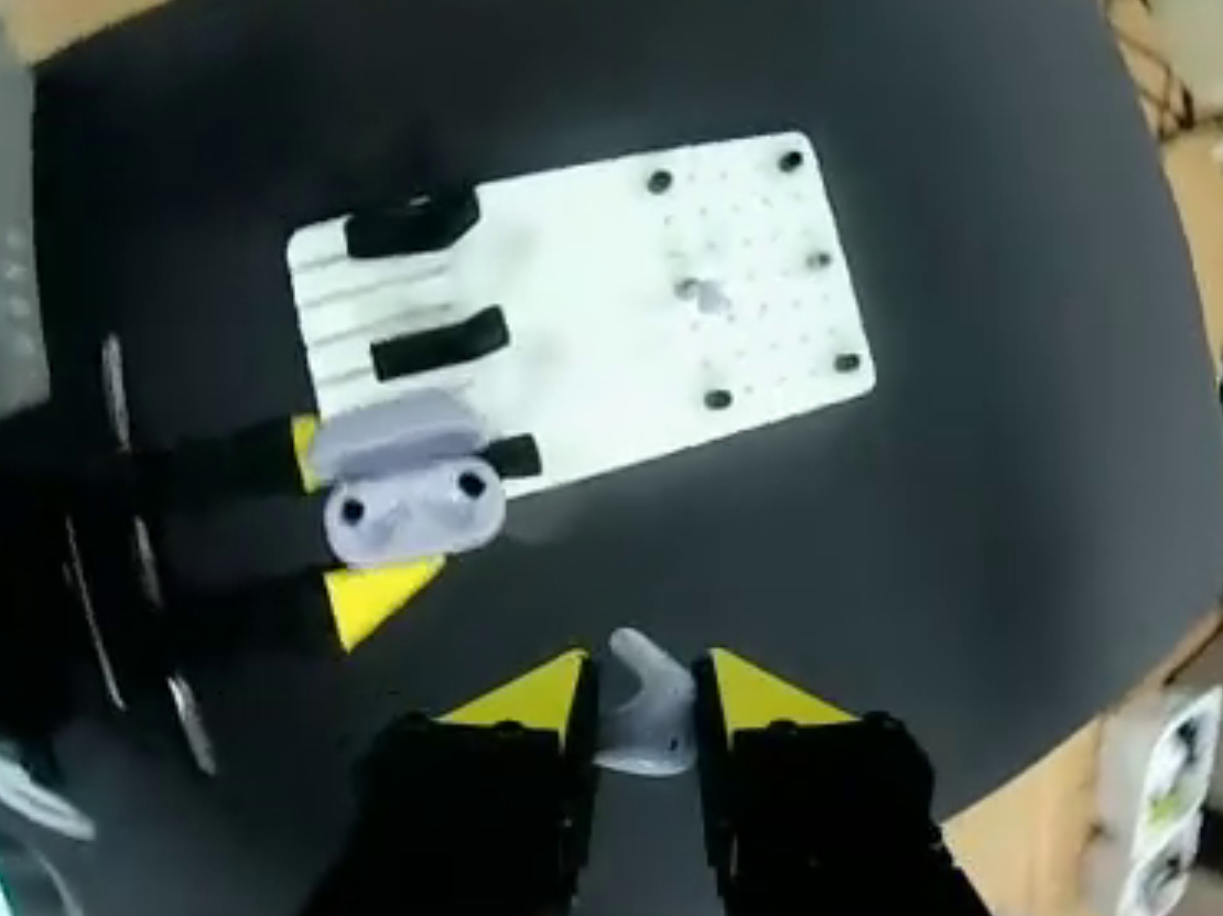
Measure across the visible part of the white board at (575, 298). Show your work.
True size ≈ 15.7 cm
Edge pixels: (547, 174), (614, 467)
Apparent size = √((614 − 547)² + (467 − 174)²) = 301 px
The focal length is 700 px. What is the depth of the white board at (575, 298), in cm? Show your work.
Distance from the camera = focal length × true size / apparent size = 700 × 15.7 / 301 = 36.5 cm
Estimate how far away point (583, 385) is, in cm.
35.2
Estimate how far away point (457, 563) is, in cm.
34.0
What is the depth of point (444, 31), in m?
0.340
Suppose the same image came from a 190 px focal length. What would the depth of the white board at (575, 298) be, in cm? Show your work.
Distance from the camera = focal length × true size / apparent size = 190 × 15.7 / 301 = 9.9 cm
